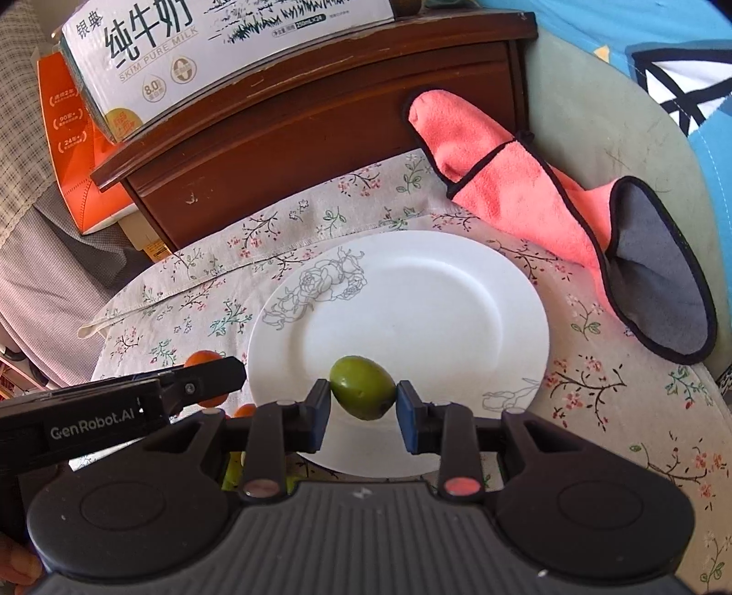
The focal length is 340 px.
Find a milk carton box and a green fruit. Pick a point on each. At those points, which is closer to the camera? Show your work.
Milk carton box: at (192, 51), depth ≈ 24.6 cm
Green fruit: at (363, 387), depth ≈ 13.6 cm
Compare the depths: 13.6 < 24.6
Answer: green fruit
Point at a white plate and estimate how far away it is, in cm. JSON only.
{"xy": [412, 293], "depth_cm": 25.2}
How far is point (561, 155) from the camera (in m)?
0.279
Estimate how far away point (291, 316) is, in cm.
25.6
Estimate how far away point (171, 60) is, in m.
0.247
